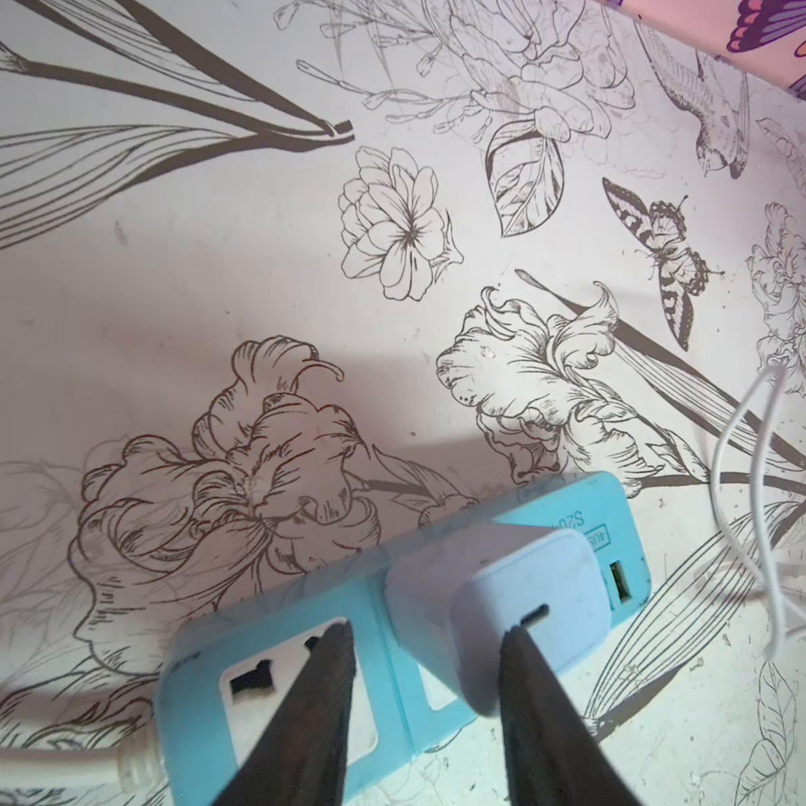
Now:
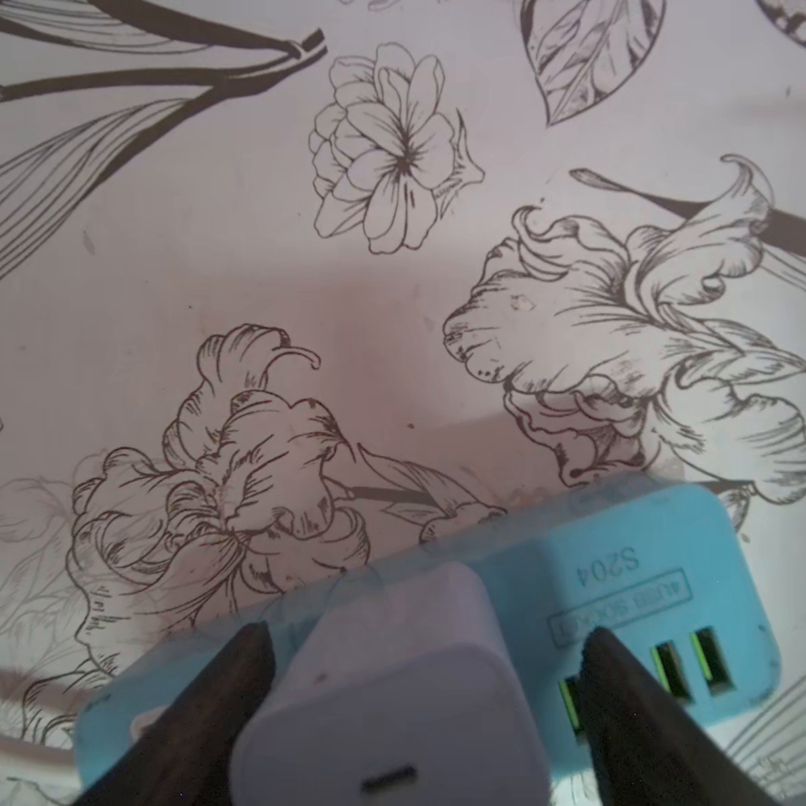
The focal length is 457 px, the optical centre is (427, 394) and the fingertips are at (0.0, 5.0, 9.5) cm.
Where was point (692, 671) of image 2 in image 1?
[611, 589]
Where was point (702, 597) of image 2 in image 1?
[614, 541]
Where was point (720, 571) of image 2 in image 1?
[622, 526]
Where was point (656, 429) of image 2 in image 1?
[565, 447]
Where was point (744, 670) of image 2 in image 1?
[635, 586]
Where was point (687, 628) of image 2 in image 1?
[608, 562]
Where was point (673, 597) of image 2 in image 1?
[601, 542]
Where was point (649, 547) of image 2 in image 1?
[588, 511]
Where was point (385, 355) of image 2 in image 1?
[394, 376]
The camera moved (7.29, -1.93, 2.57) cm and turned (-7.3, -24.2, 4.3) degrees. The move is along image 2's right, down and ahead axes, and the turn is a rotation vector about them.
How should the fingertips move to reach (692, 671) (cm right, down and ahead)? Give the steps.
In image 1: (611, 589)
Lens distortion: small
Without the rotation = (611, 589) rotated by (7.3, 24.2, -4.3) degrees = (900, 548)
Disparity in x = 900 - 692 = 208 px
Pixels from centre = 900 - 427 = 473 px
Depth = (focal length · move right - pixels from centre · move ahead) / disparity = (457 · 7.29 - 473 · 2.57) / 208 = (3331.53 - 1215.61) / 208 = 2115.92 / 208 = 10.2 cm
Right of the camera ≈ 6.0 cm
Down from the camera ≈ 5.9 cm
From the fingertips = (right, down, depth) - fingertips = (6.0, 5.9, 10.2) - (0.0, 5.0, 9.5) = (6.0, 0.9, 0.7) cm
Between the fingers? no
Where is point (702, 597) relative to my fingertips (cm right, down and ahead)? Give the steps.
In image 1: (614, 541)
Lens distortion: small
Without the rotation = (614, 541) rotated by (7.3, 24.2, -4.3) degrees = (906, 489)
Disparity in x = 906 - 702 = 204 px
Pixels from centre = 906 - 427 = 479 px
Depth = (focal length · move right - pixels from centre · move ahead) / disparity = (457 · 7.29 - 479 · 2.57) / 204 = (3331.53 - 1231.03) / 204 = 2100.5 / 204 = 10.3 cm
Right of the camera ≈ 6.2 cm
Down from the camera ≈ 4.3 cm
From the fingertips = (right, down, depth) - fingertips = (6.2, 4.3, 10.3) - (0.0, 5.0, 9.5) = (6.2, -0.7, 0.8) cm
Between the fingers? no
